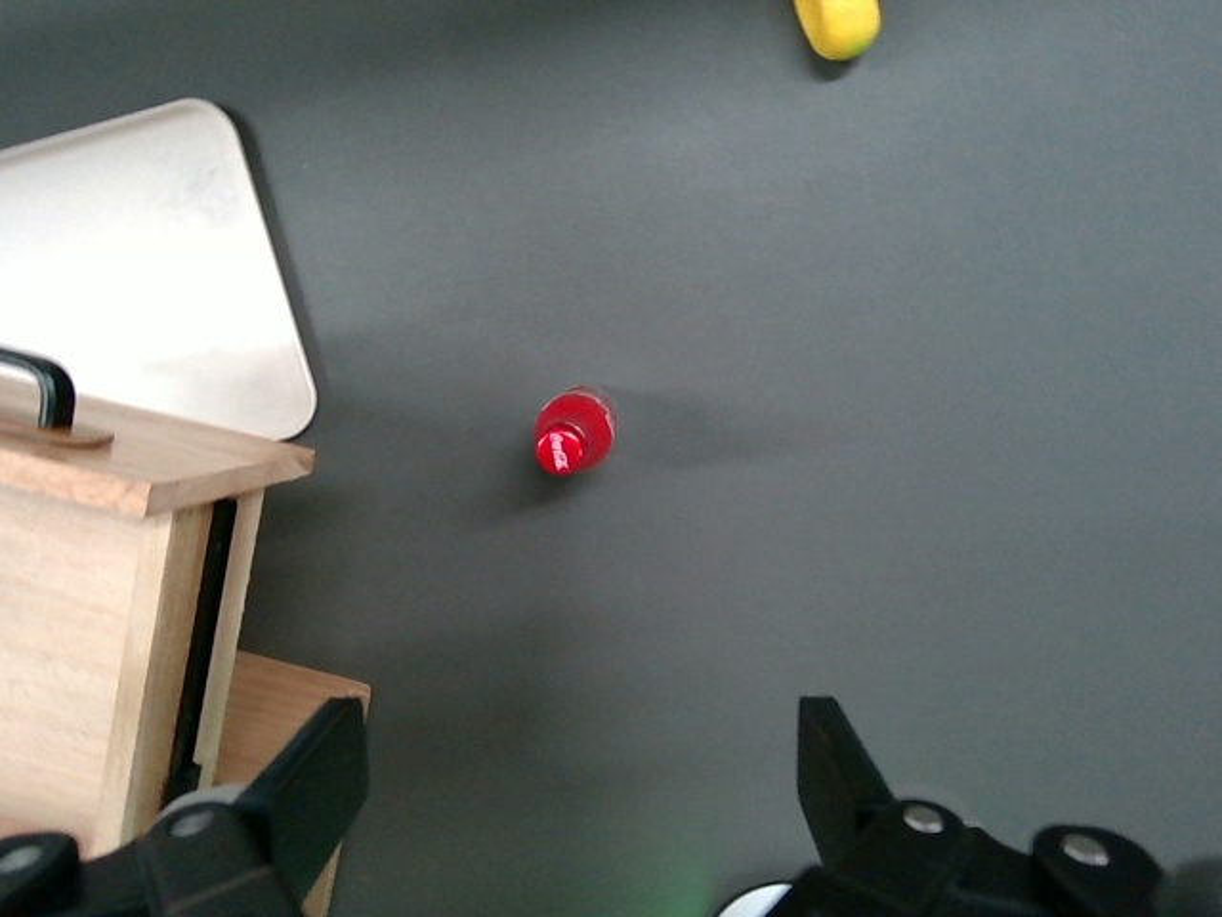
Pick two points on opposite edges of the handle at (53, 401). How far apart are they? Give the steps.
Actual size ≈ 3.6 cm
Endpoints: (26, 353), (69, 427)
Size in pixels = √((69 - 26)² + (427 - 353)²) = 86 px
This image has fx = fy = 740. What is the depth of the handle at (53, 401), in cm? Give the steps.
Depth = focal length × actual size / size in pixels = 740 × 3.6 / 86 = 31.0 cm
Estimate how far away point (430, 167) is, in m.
0.577
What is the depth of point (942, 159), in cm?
55.5
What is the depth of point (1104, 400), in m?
0.580
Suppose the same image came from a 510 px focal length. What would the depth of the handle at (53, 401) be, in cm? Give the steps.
Depth = focal length × actual size / size in pixels = 510 × 3.6 / 86 = 21.3 cm
